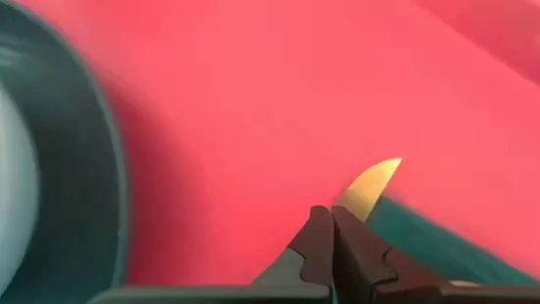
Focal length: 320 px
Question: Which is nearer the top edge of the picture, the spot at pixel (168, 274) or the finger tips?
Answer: the finger tips

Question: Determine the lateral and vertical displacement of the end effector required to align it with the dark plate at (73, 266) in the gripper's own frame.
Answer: left by 0.105 m and down by 0.026 m

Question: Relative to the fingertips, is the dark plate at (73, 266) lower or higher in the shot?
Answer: lower

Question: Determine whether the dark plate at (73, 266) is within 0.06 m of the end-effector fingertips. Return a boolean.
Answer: false

